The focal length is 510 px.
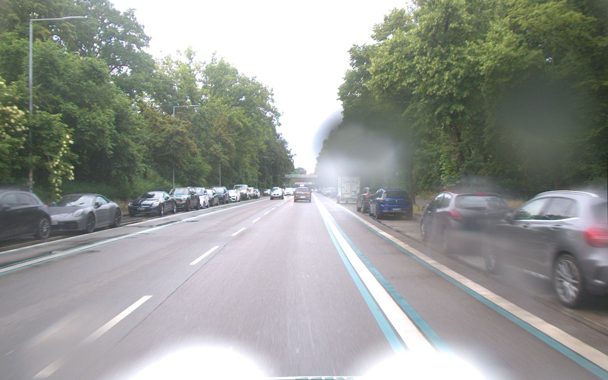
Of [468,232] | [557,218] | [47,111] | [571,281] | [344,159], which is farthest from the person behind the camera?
[344,159]

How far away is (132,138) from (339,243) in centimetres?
2064

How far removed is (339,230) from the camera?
1774 cm

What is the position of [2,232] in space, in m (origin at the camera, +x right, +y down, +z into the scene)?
(-8.16, 1.15, 13.59)

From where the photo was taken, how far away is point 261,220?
22.3m

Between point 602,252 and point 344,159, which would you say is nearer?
point 602,252

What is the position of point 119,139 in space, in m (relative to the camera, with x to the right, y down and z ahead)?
(-10.73, -2.58, 29.04)

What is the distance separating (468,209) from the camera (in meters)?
12.0

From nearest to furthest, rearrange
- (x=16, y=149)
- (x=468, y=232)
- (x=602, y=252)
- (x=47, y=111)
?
(x=602, y=252) < (x=468, y=232) < (x=16, y=149) < (x=47, y=111)

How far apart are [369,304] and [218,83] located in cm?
6808

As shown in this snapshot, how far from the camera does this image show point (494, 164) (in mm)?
32137

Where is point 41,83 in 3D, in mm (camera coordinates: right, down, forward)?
(-11857, -4386, 22657)

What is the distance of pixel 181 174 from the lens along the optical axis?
162 ft

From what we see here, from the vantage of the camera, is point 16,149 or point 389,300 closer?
point 389,300

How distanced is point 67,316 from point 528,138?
1000 inches

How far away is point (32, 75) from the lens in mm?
21399

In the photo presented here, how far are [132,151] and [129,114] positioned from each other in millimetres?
3061

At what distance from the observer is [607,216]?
6.38 m

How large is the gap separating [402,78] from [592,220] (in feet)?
60.3

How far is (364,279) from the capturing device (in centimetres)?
846

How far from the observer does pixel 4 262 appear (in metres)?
10.8

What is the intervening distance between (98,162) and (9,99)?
1179 cm

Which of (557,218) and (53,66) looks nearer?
(557,218)
